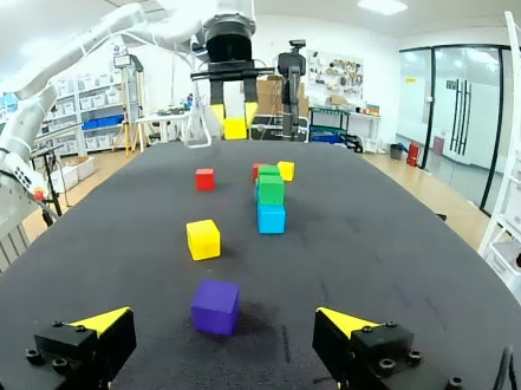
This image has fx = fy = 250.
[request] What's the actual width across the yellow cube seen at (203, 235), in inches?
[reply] 1.2in or so.
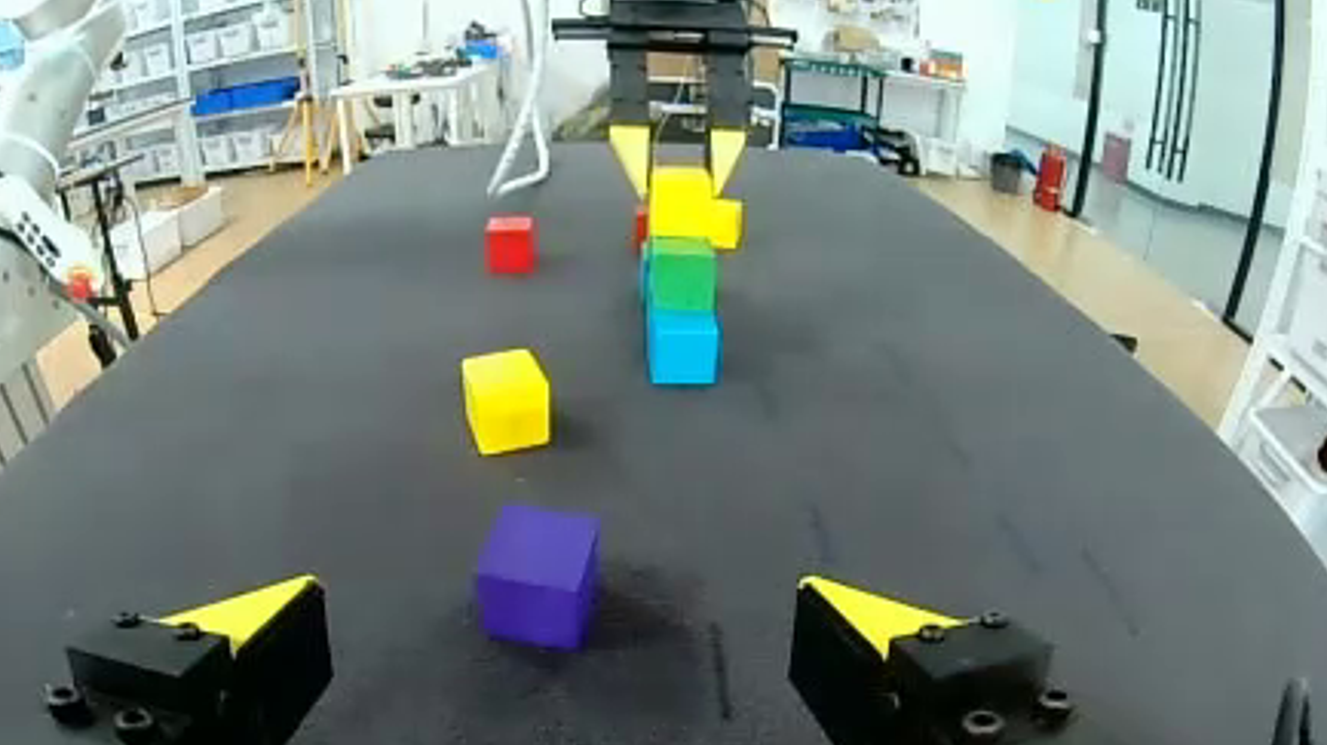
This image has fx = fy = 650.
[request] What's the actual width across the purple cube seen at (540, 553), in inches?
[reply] 1.2in or so.
